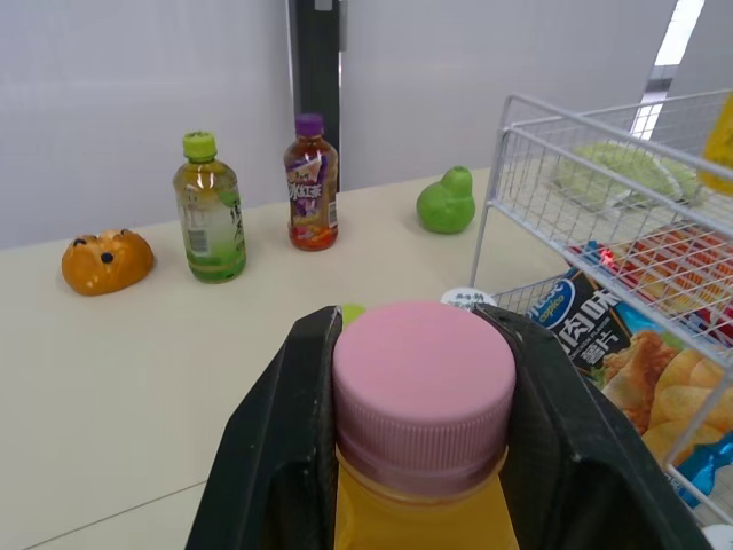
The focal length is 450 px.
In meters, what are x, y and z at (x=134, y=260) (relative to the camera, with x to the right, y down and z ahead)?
(-0.250, -0.015, 0.482)

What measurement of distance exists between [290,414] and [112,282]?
0.477 metres

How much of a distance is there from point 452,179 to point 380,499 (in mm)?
519

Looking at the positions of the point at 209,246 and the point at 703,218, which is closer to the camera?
the point at 703,218

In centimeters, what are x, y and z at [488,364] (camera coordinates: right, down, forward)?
(2.0, 1.5, 7.3)

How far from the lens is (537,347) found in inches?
2.99

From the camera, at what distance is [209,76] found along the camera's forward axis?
0.665m

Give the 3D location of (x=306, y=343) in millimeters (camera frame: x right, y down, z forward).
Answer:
(-11, 12, 78)

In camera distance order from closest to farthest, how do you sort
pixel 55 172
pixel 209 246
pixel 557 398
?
pixel 557 398 < pixel 209 246 < pixel 55 172

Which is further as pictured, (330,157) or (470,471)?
(330,157)

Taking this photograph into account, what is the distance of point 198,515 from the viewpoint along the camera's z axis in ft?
0.177

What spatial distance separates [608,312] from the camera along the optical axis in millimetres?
307

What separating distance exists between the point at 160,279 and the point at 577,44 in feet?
2.739

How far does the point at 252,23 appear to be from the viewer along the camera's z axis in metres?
0.641

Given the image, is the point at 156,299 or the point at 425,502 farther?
the point at 156,299

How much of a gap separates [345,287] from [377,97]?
1.383 feet

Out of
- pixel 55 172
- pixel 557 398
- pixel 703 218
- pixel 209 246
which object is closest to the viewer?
pixel 557 398

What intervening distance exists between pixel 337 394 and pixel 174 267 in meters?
0.492

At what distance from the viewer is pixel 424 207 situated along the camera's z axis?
0.584 metres

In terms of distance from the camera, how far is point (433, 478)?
0.228 ft

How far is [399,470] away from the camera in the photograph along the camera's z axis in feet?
0.230

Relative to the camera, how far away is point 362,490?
0.257 ft

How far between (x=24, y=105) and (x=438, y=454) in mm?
730
